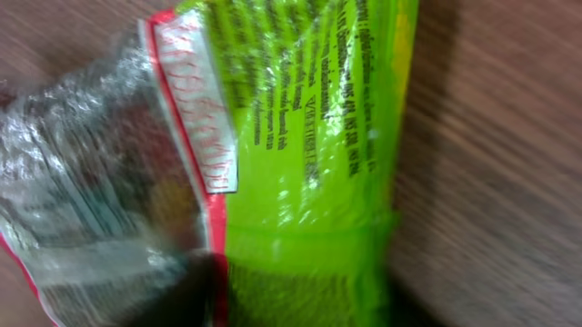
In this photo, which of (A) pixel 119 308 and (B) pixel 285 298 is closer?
(B) pixel 285 298

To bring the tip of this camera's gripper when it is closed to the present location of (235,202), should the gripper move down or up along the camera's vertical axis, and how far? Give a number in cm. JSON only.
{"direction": "up", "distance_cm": 2.4}

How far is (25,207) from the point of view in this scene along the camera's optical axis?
101mm

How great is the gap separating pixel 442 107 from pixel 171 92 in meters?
0.07

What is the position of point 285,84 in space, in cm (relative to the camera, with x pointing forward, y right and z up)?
(7.2, -0.1, 1.9)

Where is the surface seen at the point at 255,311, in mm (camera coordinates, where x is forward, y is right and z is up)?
(73, -8, -37)

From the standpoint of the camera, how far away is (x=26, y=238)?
0.10 meters

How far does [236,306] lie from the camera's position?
0.08 meters

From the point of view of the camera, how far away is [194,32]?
0.08m

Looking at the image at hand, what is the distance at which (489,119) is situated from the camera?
0.08 meters

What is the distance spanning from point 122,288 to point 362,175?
0.302ft

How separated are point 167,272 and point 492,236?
0.332 feet

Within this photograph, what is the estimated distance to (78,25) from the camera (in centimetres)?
10.6

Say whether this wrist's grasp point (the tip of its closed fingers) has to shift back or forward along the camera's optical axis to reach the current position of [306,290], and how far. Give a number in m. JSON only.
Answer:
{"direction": "back", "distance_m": 0.027}

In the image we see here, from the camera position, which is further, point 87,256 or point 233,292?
point 87,256

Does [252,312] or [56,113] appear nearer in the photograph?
[252,312]

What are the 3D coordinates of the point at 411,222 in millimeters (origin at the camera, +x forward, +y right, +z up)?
(90, 38, -18)

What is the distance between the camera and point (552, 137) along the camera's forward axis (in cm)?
7.5

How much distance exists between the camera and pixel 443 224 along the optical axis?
0.09 meters

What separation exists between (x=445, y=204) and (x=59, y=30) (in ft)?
0.48

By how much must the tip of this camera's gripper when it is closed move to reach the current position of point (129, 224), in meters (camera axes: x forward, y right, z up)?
(0.003, -0.053, 0.014)

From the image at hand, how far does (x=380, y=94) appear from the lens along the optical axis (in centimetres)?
6.4

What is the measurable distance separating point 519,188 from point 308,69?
6.6 centimetres

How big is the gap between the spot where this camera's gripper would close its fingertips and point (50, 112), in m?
0.09
